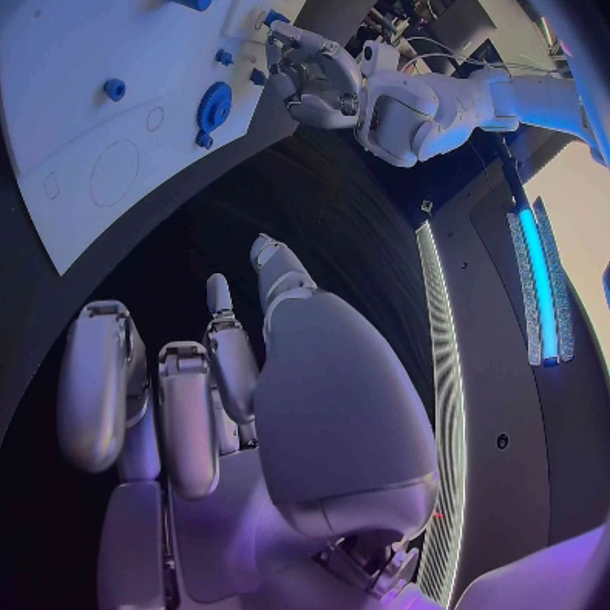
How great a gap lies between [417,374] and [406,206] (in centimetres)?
208.5

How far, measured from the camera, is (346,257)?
120.1 cm

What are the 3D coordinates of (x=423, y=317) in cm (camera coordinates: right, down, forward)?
(104.6, 7.0, 168.5)

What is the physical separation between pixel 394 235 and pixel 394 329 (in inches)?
41.31

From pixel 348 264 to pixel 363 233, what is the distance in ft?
1.440

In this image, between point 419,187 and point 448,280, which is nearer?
point 448,280

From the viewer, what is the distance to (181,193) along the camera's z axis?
0.297m

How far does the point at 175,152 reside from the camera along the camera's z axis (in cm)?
21.1

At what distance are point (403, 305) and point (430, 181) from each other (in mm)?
1944

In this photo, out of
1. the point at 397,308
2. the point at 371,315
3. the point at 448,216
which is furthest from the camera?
the point at 448,216

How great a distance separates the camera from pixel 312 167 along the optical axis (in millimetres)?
1455

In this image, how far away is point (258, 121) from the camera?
392 millimetres

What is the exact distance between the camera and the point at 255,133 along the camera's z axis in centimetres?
42.7

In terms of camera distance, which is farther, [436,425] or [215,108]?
[436,425]

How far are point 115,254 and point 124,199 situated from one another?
0.074 metres

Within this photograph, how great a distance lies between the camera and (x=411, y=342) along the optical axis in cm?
134.8

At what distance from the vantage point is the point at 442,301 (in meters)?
1.730

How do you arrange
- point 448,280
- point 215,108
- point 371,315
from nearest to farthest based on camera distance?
point 215,108 < point 371,315 < point 448,280

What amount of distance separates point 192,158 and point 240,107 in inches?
4.45

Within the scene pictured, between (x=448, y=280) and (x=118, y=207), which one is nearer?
(x=118, y=207)

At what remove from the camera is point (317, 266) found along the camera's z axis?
989mm

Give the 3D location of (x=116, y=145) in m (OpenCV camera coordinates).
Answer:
(-0.165, -0.124, 0.119)

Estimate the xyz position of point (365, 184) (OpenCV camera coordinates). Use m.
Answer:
(0.667, -1.035, 2.092)
